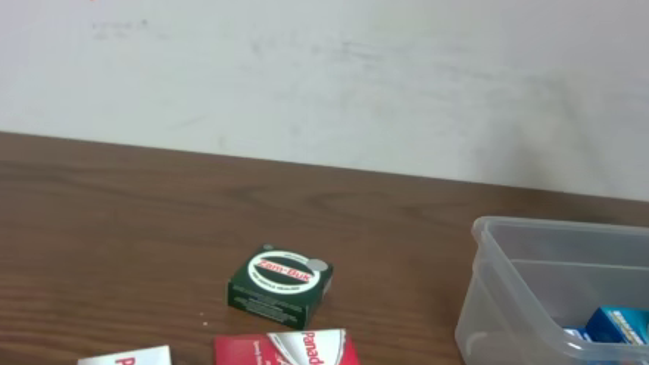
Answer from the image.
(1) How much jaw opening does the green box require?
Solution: Best guess: 68 mm.
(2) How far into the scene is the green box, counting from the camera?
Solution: 356 mm from the camera.
